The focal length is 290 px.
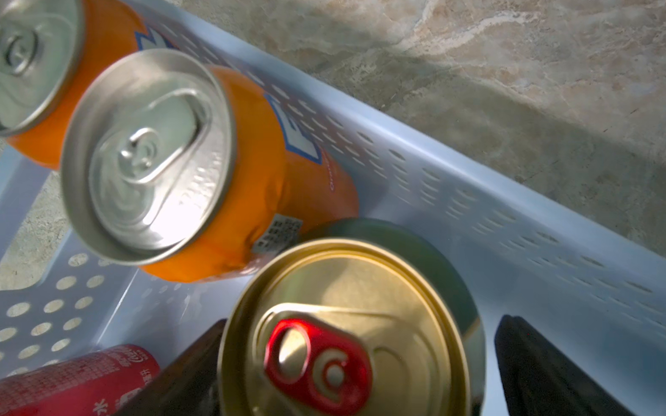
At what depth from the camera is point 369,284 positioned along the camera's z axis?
0.245ft

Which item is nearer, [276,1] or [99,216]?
[99,216]

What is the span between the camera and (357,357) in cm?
6.8

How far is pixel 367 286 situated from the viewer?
7.5 centimetres

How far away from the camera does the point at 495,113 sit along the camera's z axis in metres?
0.171

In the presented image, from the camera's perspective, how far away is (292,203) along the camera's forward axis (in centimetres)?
9.9

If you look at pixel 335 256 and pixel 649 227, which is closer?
pixel 335 256

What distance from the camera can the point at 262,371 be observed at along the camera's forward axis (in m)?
0.078

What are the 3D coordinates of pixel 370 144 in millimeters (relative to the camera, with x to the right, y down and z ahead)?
(17, -25, 121)

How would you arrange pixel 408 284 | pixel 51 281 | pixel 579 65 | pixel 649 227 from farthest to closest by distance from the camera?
pixel 51 281 → pixel 579 65 → pixel 649 227 → pixel 408 284

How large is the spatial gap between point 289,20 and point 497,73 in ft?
0.526

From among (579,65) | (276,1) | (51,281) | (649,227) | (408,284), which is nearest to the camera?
(408,284)

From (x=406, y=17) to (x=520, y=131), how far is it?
0.366 ft

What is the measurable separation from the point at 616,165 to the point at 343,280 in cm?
17.6

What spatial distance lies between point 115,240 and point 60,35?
0.069 meters

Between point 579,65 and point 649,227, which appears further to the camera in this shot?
point 579,65

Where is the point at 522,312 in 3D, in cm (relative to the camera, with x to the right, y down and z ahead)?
(10.1, 5.2, 14.1)

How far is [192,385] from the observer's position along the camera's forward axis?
72 millimetres

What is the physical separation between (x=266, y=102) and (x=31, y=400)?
0.542ft

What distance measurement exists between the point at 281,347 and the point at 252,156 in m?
0.049

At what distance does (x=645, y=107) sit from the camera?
0.482ft

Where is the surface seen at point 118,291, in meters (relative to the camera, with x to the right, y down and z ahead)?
(-0.151, 0.056, 0.221)

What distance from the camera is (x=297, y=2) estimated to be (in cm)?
23.5
